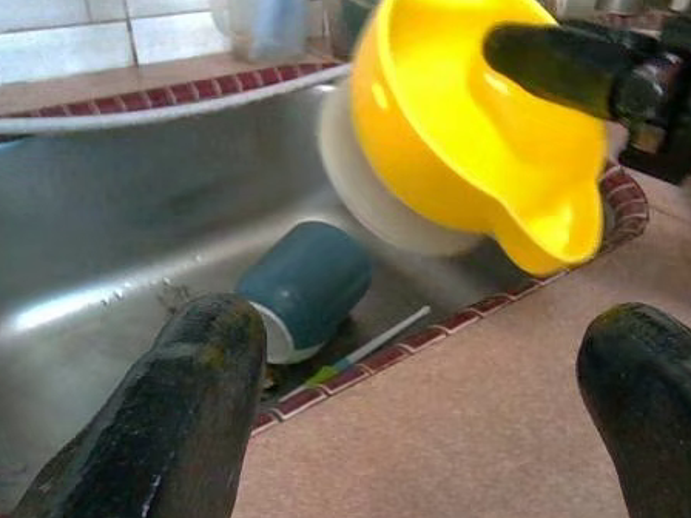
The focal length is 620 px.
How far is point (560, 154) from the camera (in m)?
0.257
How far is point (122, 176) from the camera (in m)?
0.456
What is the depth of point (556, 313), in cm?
26.1
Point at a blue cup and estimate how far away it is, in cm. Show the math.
Position in the image: (312, 278)
Endpoints: (265, 254), (337, 326)
Size in the image = √((337 - 265)² + (326 - 254)²) = 102 px
Physical size ≈ 7.3 cm
Distance = focal length · physical size / size in the image = 620 · 7.3 / 102 = 44.4 cm
